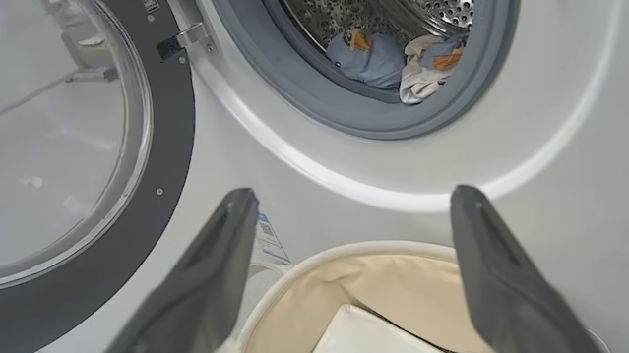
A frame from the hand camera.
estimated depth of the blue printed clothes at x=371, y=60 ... 52.0 centimeters.
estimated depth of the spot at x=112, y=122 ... 51.3 centimeters.
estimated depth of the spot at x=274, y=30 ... 53.9 centimeters.
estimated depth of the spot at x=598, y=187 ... 34.2 centimeters.
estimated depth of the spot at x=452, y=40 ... 46.6 centimeters.
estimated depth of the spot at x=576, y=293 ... 42.4 centimeters.
